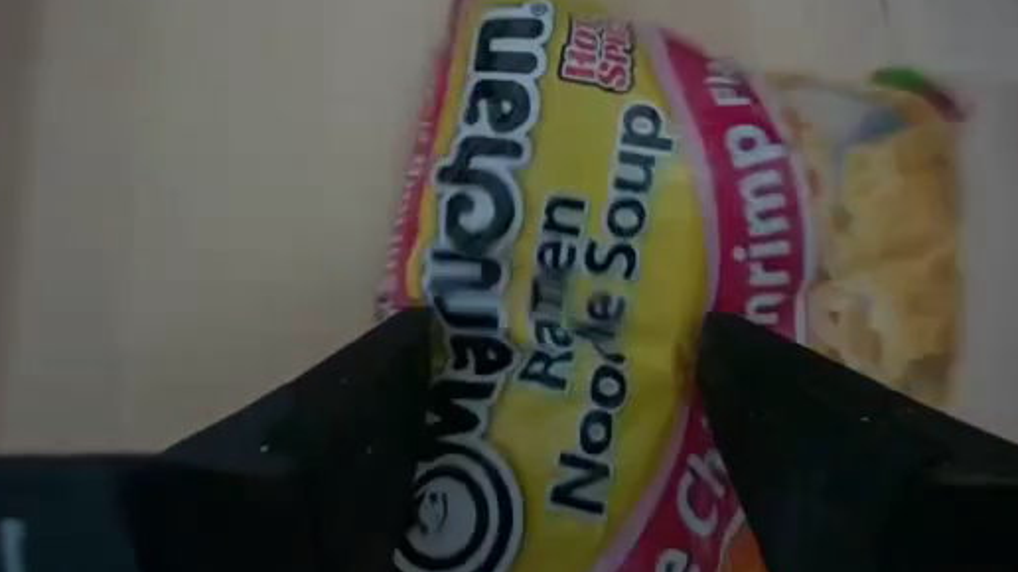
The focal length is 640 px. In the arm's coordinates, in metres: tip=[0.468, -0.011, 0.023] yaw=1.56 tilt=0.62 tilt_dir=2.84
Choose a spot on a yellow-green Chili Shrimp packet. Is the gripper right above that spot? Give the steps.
Yellow-green Chili Shrimp packet: pixel (671, 245)
Spot straight below the gripper: (576, 342)
Gap right in the picture: about 0.012 m
Gap up in the picture: about 0.014 m
Picture right, in the arm's axes = (cos(yaw), sin(yaw)) = (cos(1.56), sin(1.56)) = (0.011, 1.000)
Picture up, in the arm's axes = (-sin(yaw), cos(yaw)) = (-1.000, 0.011)
Move = gap right * picture right + gap up * picture up = 0.012 * (0.011, 1.000) + 0.014 * (-1.000, 0.011) = (-0.014, 0.012) m
Target = tip + move = (0.468, -0.011) + (-0.014, 0.012) = (0.454, 0.001) m
Distance to move = sqrt((-0.014)^2 + 0.012^2) = 0.018 m
Lined up (within 0.02 m)? 0.018 < 0.02, so yes
